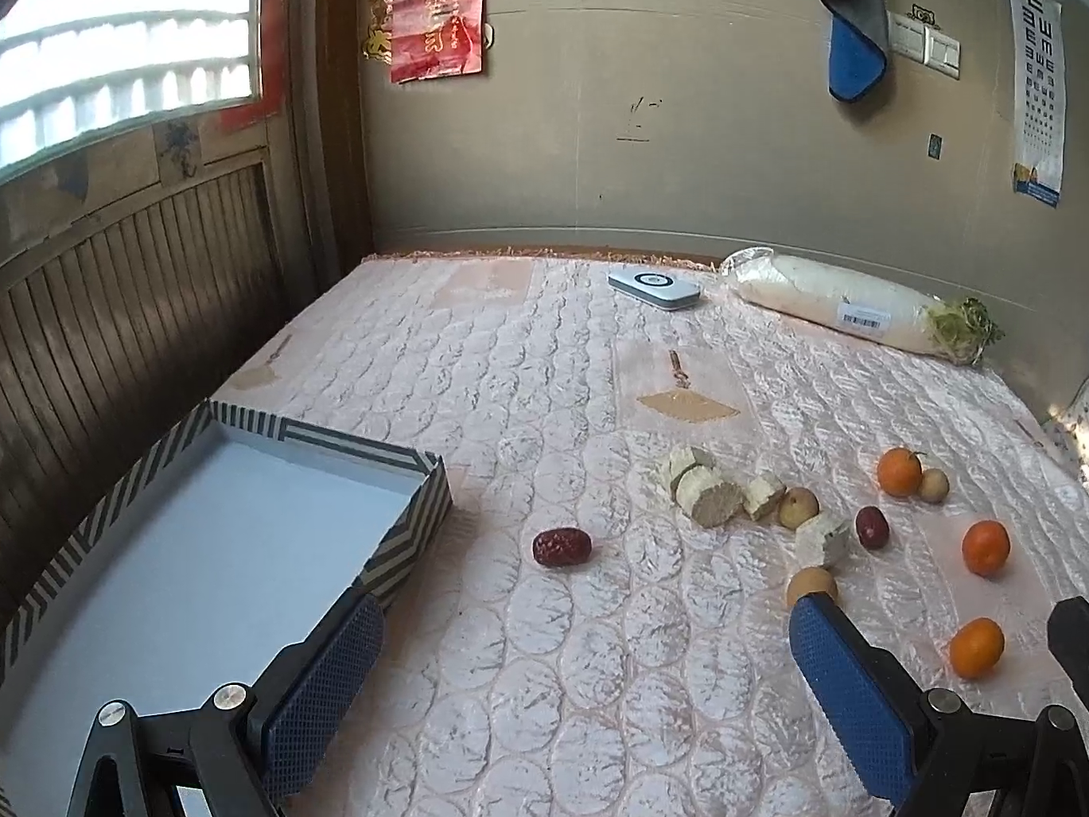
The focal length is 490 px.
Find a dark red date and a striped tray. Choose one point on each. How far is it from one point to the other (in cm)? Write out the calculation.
Dark red date: at (562, 546), depth ≈ 23.6 cm
Striped tray: at (402, 459), depth ≈ 25.7 cm
Gap across the image ≈ 9.9 cm
Depth gap = 25.7 − 23.6 = 2.1 cm
Straight-line distance = √(gap across the image² + depth gap²) = √(9.9² + 2.1²) = 10.1 cm
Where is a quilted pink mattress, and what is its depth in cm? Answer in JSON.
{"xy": [562, 677], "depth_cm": 19.9}
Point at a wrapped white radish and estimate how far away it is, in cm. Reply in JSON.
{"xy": [846, 308], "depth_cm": 44.2}
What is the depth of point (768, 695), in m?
0.189
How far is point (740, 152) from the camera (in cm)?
66.4
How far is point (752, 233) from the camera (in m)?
0.754
